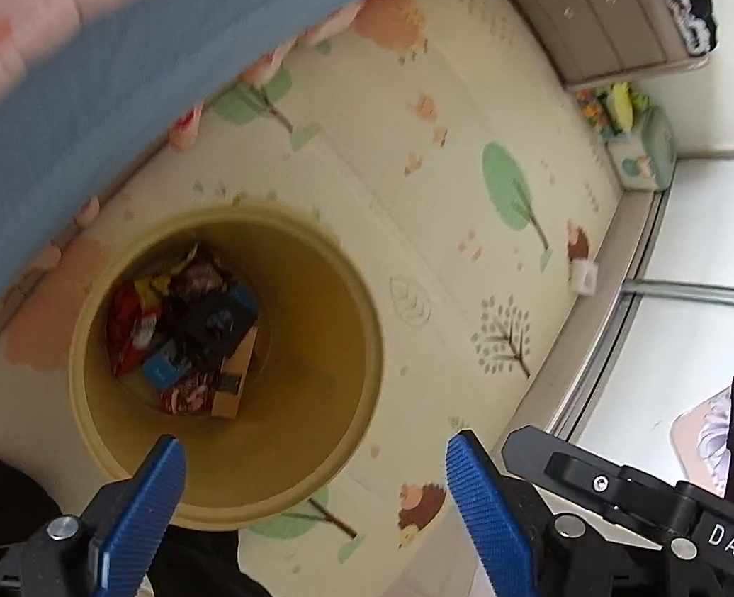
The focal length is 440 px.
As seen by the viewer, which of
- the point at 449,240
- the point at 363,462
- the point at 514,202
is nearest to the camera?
the point at 363,462

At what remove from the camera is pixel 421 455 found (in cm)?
82.2

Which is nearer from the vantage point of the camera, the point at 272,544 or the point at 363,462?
the point at 272,544

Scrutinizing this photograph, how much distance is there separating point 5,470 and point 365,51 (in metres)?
0.890

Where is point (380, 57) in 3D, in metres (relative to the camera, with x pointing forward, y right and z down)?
(0.718, 0.035, -0.445)

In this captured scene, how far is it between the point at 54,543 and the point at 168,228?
29.6 cm

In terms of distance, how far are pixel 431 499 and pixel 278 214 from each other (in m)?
0.731

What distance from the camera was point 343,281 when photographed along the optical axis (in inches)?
15.99

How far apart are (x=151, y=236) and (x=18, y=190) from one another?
0.136m

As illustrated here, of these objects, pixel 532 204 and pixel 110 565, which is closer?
pixel 110 565

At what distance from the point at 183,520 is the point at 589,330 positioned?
1014 millimetres

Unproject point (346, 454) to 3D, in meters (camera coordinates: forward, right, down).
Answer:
(0.408, -0.019, 0.152)

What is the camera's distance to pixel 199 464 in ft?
1.469

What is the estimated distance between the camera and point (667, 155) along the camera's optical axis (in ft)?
3.746

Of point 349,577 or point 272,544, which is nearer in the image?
point 272,544

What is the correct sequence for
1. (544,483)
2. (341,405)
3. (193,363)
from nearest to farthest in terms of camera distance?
(544,483)
(341,405)
(193,363)

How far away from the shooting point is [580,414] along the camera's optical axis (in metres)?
0.904

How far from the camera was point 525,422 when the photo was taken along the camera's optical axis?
0.942 metres

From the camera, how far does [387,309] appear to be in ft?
2.469

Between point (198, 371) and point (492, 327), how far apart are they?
612 mm

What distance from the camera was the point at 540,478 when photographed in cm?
14.4

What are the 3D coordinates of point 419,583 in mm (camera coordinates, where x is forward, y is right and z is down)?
(864, 141, 662)

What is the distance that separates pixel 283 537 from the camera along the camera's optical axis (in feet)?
2.200
